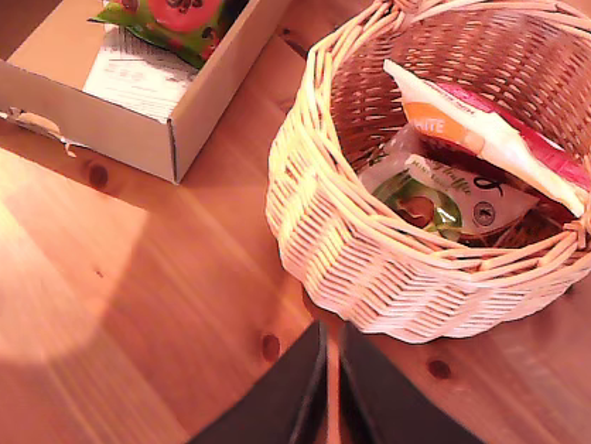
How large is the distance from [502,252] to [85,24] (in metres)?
0.352

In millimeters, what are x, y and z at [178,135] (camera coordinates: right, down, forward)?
(-69, -52, 382)

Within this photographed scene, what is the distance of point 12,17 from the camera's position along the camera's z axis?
0.477 meters

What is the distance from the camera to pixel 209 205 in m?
0.423

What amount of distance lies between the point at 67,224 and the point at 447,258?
0.793ft

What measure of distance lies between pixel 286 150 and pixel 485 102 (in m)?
0.118

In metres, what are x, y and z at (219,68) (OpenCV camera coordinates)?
(-0.048, -0.097, 0.404)

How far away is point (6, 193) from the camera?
0.412 m

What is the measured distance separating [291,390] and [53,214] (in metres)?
0.345

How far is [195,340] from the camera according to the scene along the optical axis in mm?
381

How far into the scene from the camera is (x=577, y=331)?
40.9cm

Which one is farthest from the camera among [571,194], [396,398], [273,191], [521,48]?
[521,48]

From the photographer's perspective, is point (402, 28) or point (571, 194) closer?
point (571, 194)

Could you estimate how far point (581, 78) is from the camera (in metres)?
0.392

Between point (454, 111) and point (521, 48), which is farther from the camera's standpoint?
point (521, 48)

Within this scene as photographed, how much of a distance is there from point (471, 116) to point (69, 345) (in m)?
0.257

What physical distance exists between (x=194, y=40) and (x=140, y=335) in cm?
21.0

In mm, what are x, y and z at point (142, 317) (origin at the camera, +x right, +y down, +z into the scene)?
(-90, 56, 384)

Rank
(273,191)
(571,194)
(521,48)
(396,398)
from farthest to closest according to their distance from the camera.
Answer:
(521,48) → (273,191) → (571,194) → (396,398)

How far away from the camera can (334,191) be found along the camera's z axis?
11.77 inches

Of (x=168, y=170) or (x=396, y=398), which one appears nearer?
(x=396, y=398)

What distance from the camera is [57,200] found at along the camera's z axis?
414 mm

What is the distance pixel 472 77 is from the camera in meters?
0.428
